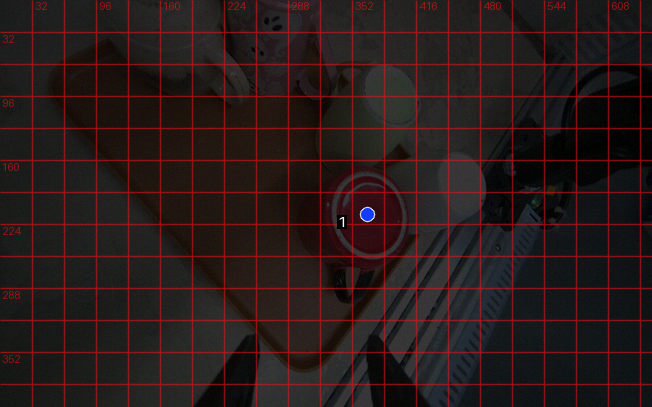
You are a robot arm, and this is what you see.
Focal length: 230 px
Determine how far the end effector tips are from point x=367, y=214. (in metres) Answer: 0.114 meters
